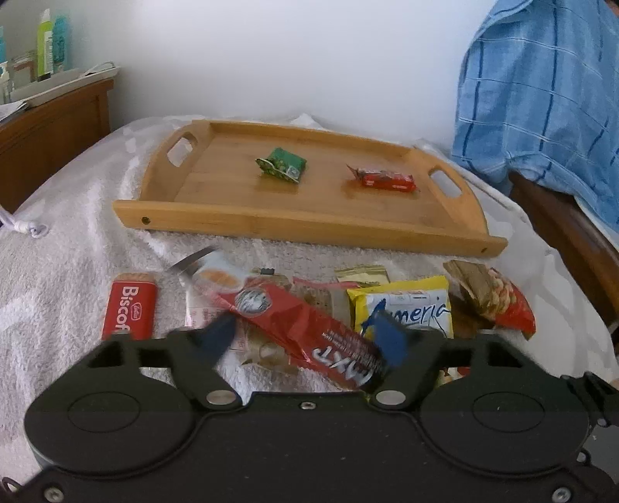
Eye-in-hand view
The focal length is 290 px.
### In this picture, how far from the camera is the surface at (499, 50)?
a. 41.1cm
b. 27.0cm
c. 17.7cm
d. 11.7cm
a

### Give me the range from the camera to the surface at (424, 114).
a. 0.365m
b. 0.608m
b

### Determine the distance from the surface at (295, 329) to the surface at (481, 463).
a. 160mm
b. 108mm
b

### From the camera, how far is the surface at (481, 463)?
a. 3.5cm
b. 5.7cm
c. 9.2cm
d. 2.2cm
a

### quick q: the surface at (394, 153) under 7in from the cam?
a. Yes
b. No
b

